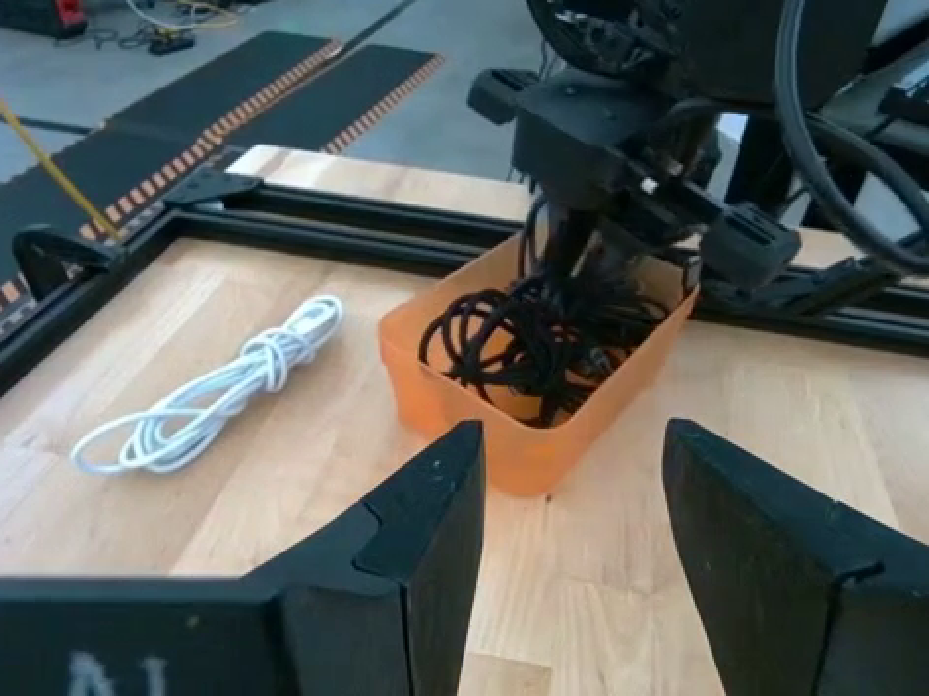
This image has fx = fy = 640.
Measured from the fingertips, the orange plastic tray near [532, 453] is 22 centimetres away.
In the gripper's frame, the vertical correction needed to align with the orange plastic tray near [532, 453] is 10 centimetres down.
